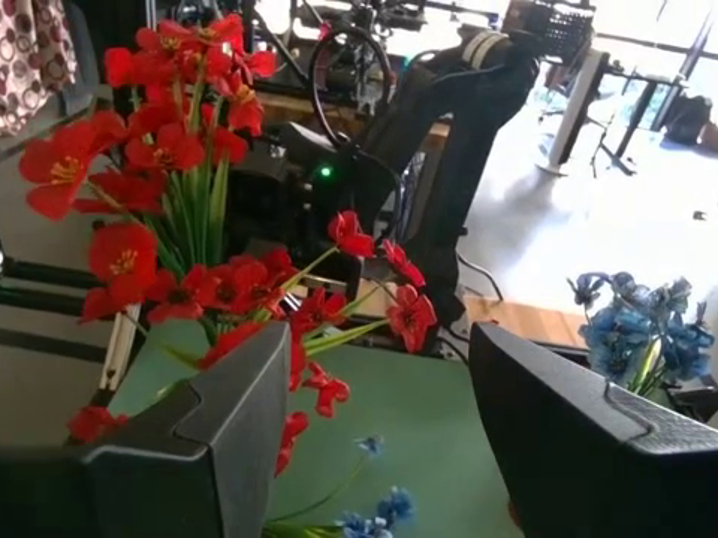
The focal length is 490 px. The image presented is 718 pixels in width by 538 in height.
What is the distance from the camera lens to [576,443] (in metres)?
0.07

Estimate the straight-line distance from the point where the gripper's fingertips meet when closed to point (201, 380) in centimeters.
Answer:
4.7

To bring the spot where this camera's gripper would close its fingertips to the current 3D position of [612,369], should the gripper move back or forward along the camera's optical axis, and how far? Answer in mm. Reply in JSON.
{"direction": "forward", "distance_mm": 233}

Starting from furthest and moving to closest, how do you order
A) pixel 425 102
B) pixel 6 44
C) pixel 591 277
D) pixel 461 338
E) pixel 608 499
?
1. pixel 6 44
2. pixel 461 338
3. pixel 425 102
4. pixel 591 277
5. pixel 608 499

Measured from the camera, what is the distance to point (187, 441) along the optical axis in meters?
0.06

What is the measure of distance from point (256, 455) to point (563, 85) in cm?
435.3

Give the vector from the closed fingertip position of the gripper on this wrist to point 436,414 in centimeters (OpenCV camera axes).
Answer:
(8.8, 16.4, 49.7)

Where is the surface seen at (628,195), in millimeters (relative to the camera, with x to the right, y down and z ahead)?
(2082, -573, 3760)

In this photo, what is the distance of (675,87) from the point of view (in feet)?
13.28

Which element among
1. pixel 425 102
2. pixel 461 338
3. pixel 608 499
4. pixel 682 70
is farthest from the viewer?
pixel 682 70

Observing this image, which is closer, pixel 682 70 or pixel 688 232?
pixel 688 232

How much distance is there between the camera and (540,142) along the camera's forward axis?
407.3 cm

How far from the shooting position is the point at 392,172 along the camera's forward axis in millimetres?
478

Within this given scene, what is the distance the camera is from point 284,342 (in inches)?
3.72

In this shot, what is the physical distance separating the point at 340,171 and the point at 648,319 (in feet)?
0.87

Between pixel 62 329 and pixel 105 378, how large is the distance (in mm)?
1508

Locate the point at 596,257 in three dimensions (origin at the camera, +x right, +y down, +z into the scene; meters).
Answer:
(1.386, -0.067, 2.858)

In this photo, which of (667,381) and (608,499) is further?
(667,381)

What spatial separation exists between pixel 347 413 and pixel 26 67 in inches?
136.46

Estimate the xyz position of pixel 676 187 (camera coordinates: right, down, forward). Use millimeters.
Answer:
(2631, -677, 4035)

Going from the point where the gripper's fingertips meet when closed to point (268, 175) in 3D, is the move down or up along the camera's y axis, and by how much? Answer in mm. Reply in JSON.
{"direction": "up", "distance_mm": 87}

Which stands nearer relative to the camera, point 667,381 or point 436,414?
point 667,381

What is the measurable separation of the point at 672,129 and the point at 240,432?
5.13 metres

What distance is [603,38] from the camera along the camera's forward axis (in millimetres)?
3881

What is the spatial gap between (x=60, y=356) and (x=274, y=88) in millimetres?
1219

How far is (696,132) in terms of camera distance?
415.9 cm

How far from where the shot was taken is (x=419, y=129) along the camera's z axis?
18.31 inches
